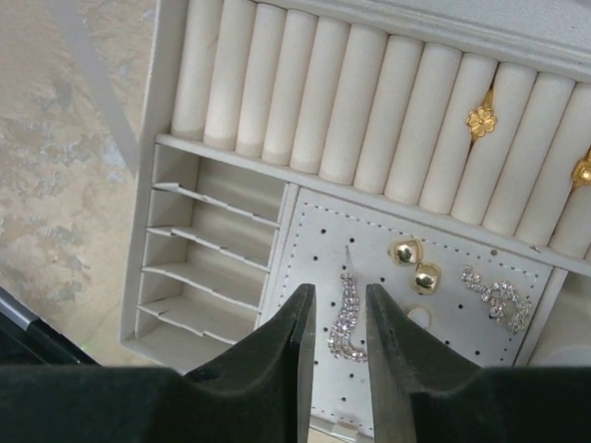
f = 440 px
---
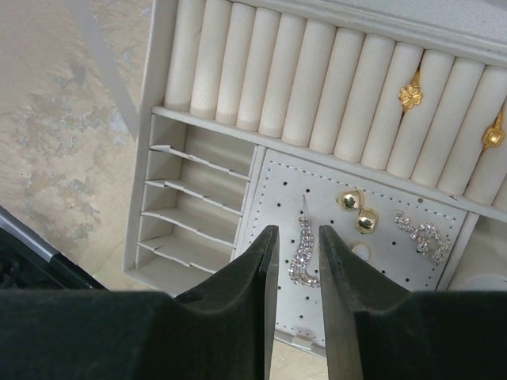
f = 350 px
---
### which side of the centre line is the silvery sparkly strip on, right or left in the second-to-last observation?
right

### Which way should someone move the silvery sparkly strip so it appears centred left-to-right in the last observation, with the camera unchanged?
left

